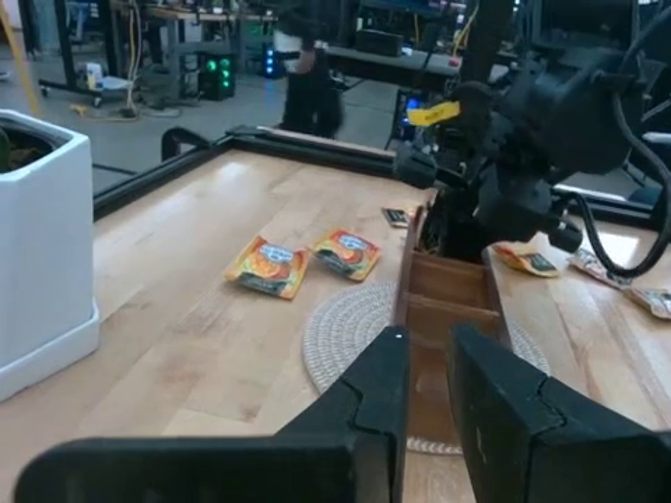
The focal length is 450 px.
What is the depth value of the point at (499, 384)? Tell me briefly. Estimated at 7.0cm.
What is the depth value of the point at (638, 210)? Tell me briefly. Estimated at 67.4cm.
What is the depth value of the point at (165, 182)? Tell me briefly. Estimated at 60.4cm.
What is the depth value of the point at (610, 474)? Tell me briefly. Estimated at 4.0cm.
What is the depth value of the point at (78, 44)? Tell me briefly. Estimated at 390.6cm.
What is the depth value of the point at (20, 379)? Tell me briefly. Estimated at 29.0cm.
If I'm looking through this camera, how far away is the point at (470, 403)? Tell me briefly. Around 8.3cm.
